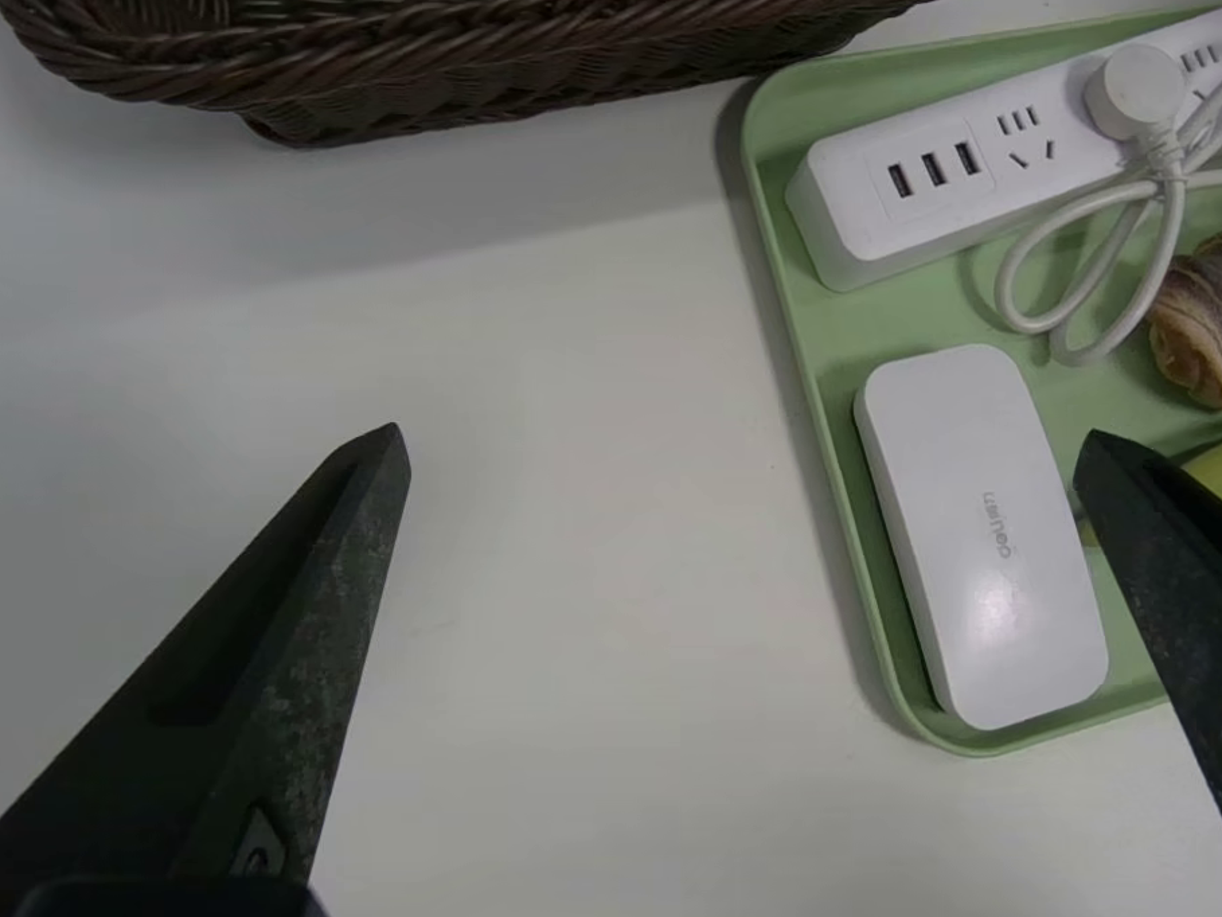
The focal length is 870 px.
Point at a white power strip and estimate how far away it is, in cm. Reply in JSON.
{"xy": [910, 186], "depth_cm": 30.8}
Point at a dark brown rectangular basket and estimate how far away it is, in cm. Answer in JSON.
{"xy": [336, 67], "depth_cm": 22.0}
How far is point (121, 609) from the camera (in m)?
0.285
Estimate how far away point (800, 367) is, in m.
0.316
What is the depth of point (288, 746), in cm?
8.2
